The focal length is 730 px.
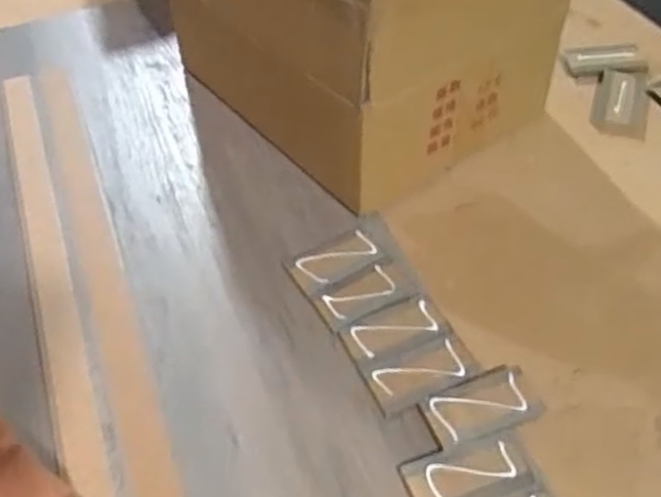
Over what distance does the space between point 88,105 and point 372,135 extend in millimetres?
347

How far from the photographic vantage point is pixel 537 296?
0.622 meters

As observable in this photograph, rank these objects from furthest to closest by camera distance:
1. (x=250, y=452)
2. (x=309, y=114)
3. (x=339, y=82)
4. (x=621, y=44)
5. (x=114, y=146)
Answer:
(x=621, y=44) → (x=114, y=146) → (x=309, y=114) → (x=339, y=82) → (x=250, y=452)

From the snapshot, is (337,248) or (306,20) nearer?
(306,20)

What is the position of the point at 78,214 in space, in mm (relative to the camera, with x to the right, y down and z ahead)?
(-231, -31, 658)

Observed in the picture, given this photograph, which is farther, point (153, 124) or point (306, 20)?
point (153, 124)

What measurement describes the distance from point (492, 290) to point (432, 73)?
0.189 meters

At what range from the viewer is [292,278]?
616 millimetres

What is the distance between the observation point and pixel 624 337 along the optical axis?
1.930 feet

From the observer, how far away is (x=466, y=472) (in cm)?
50.4

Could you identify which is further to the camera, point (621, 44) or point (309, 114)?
point (621, 44)

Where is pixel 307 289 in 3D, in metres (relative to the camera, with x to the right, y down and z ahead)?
(-0.020, 0.034, 0.608)

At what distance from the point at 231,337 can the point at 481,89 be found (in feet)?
1.017

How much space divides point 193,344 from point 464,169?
0.306 meters

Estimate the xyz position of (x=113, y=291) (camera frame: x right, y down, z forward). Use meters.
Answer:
(-0.193, 0.038, 0.644)

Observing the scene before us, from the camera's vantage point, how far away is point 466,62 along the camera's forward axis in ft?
2.019

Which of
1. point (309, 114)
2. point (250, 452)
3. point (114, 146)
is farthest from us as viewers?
point (114, 146)

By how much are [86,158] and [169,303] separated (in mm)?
194

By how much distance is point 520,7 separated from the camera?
2.031ft

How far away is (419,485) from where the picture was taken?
501 millimetres

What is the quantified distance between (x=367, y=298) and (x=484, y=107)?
221 mm

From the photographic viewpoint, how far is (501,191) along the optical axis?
27.02 inches

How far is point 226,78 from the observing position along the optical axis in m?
0.729
